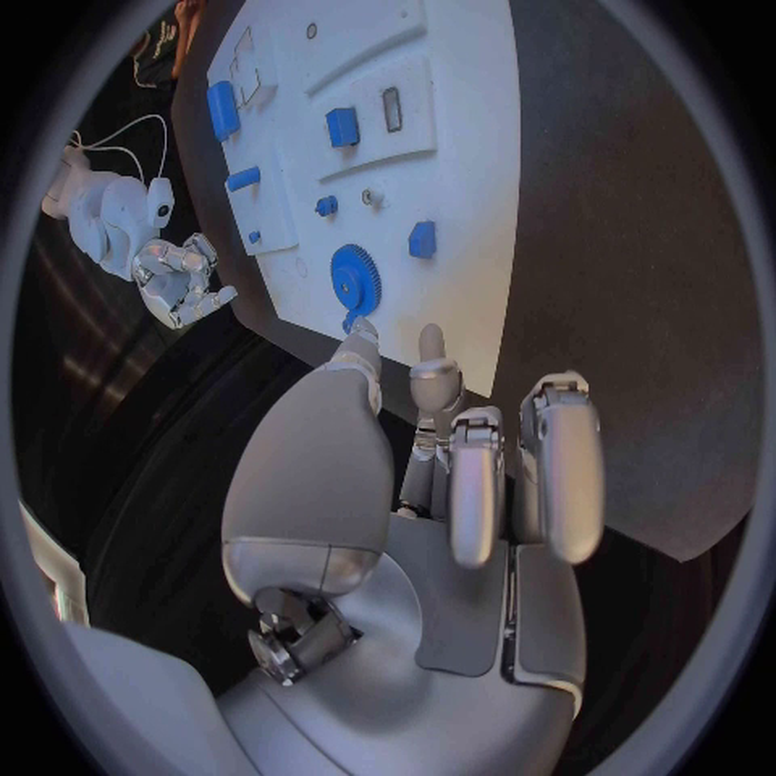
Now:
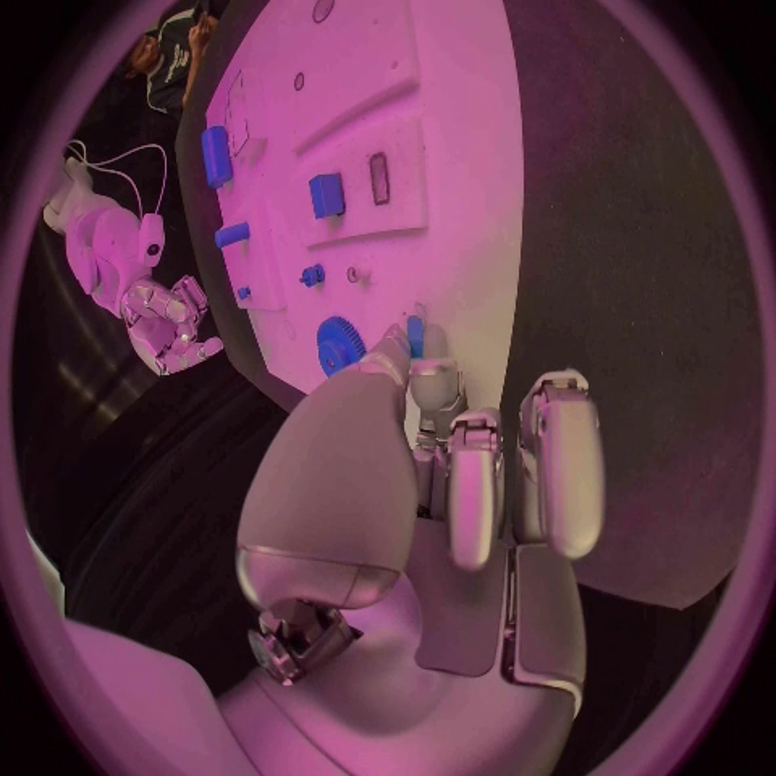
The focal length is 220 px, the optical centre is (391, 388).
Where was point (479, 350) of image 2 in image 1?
[486, 260]
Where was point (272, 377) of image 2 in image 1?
[282, 323]
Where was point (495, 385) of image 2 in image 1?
[501, 295]
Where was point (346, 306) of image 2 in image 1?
[359, 232]
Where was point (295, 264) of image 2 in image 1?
[306, 199]
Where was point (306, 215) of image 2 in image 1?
[319, 151]
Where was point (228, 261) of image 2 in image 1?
[236, 210]
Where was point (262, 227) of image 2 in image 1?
[273, 168]
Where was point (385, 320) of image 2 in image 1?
[397, 241]
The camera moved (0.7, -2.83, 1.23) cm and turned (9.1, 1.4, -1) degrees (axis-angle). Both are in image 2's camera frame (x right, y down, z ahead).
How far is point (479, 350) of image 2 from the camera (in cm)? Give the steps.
In image 1: (486, 260)
Lens distortion: too large to triangulate
Estimated depth ≈ 13.5 cm
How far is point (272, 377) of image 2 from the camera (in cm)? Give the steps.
In image 1: (282, 323)
Lens distortion: too large to triangulate
Estimated depth ≈ 38.8 cm
